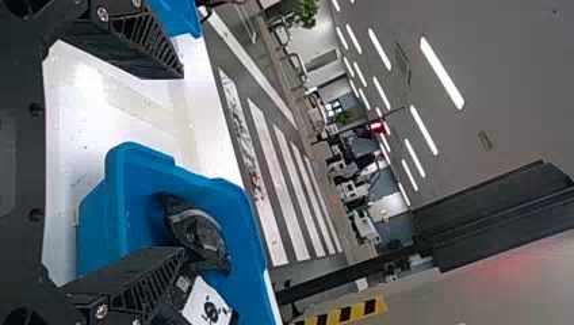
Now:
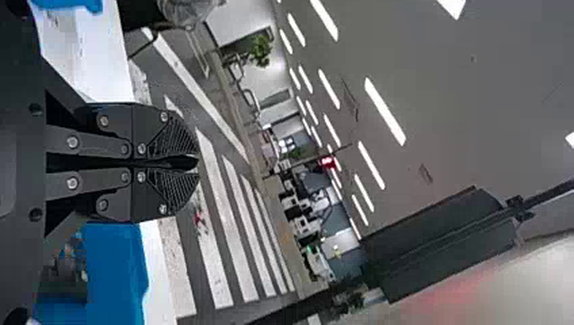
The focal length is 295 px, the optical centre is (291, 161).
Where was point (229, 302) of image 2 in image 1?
[285, 261]
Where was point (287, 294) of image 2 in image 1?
[335, 255]
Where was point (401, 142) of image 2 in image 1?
[459, 107]
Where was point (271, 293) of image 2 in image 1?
[321, 253]
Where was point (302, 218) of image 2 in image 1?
[350, 183]
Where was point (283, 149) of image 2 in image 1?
[330, 113]
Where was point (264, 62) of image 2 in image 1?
[310, 24]
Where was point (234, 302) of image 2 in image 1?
[289, 261]
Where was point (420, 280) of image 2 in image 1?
[474, 252]
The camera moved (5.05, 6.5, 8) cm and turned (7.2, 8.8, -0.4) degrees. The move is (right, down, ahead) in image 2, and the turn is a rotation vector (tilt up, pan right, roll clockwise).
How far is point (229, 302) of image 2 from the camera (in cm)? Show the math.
Match in image 1: (285, 261)
Lens distortion: small
With the camera's turn undone = (285, 261) rotated by (-7.2, -8.8, 0.4) degrees = (237, 306)
Parallax in x = 237 - 229 = 8 px, too small to triangulate
Estimated depth ≈ 258.9 cm
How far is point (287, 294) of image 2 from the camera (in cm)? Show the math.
Match in image 1: (335, 255)
Lens distortion: small
With the camera's turn undone = (335, 255) rotated by (-7.2, -8.8, 0.4) degrees = (290, 297)
Parallax in x = 290 - 287 = 3 px, too small to triangulate
Estimated depth ≈ 512.8 cm
